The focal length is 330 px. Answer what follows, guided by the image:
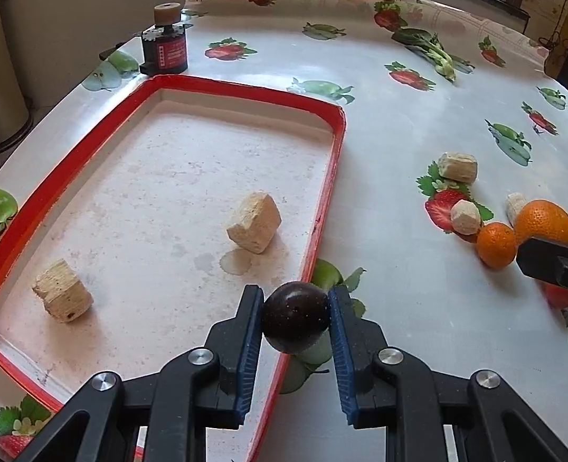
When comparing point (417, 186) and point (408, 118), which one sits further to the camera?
point (408, 118)

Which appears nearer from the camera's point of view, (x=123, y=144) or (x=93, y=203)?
(x=93, y=203)

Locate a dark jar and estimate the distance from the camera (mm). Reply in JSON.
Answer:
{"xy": [164, 46], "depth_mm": 327}

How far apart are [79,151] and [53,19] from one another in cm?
173.4

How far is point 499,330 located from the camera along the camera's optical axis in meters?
0.189

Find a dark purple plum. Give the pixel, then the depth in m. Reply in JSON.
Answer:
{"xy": [295, 316], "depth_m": 0.109}

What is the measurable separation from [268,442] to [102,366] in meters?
0.102

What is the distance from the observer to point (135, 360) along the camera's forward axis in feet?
0.533

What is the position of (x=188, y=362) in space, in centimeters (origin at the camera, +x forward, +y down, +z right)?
(8.0, 3.6, -2.6)

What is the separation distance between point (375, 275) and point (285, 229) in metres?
0.070

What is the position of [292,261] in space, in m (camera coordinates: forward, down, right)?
(0.213, 0.020, 0.006)

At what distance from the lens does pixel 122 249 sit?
0.672ft

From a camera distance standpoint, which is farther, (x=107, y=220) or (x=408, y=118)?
(x=408, y=118)

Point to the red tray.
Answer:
[327, 176]

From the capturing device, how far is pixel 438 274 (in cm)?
21.6

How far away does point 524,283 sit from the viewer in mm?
214

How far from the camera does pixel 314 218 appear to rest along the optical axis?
0.236 m

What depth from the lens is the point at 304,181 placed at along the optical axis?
0.847 ft

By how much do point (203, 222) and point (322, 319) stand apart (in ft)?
0.454

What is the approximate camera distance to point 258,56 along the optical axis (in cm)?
40.6
